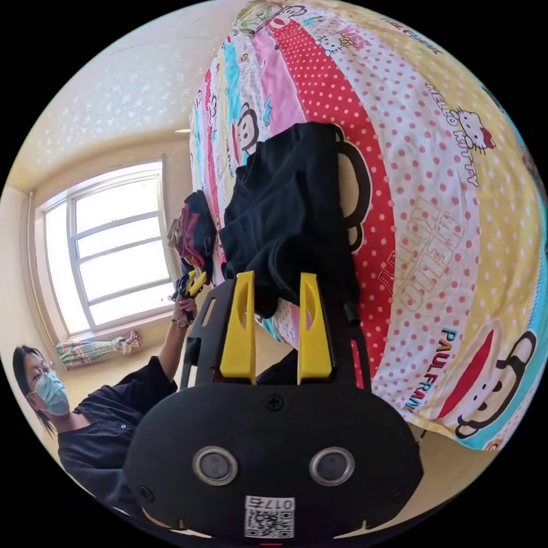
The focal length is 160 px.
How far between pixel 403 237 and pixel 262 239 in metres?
0.264

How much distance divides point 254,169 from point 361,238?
0.272 m

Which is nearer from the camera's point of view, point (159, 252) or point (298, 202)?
point (298, 202)

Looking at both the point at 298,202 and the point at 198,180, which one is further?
the point at 198,180

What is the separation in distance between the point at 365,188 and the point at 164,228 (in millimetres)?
1753

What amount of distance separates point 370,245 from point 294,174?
0.138 metres

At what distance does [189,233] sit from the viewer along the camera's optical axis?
70.9 cm

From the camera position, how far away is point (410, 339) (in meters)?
0.145

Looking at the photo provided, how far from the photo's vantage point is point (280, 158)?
0.230 metres

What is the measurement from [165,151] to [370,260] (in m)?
1.942

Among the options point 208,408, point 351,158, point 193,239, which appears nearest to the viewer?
point 208,408

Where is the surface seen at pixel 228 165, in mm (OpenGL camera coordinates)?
(-146, 378, -444)

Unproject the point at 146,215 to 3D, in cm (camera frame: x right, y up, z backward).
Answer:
(-131.1, 66.4, -128.1)

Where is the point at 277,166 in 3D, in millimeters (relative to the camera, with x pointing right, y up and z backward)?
(9, 200, -244)

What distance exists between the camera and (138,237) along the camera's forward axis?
4.221 feet

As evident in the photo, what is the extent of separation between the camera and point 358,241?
0.604 ft

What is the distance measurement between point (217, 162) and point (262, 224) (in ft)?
1.450

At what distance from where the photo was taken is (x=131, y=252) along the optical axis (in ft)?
4.150

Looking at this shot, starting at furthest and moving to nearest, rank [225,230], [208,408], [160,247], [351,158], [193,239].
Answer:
[160,247], [193,239], [225,230], [351,158], [208,408]

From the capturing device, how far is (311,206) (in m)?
0.192

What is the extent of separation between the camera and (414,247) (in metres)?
0.130

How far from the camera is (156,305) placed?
4.831ft

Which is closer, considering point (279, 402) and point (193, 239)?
point (279, 402)
